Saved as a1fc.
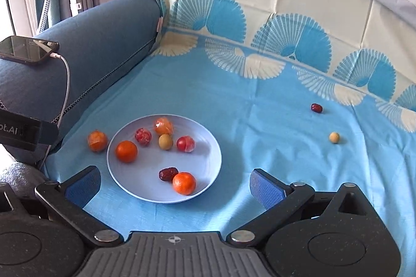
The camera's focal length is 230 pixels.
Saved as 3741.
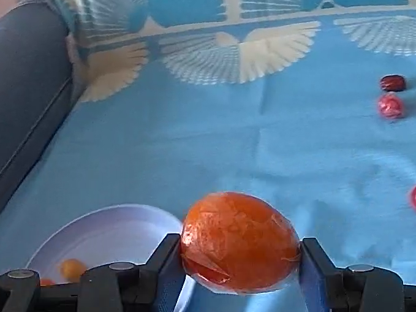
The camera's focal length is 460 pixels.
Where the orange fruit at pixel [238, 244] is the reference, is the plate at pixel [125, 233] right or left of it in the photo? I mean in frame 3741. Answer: left
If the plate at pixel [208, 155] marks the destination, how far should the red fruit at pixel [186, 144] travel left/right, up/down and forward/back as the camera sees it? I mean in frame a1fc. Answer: right: 1.6 in, down: 0.8 in and forward: 0.0 in
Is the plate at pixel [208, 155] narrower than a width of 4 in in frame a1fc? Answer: no
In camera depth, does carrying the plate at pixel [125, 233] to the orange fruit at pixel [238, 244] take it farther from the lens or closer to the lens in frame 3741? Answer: closer
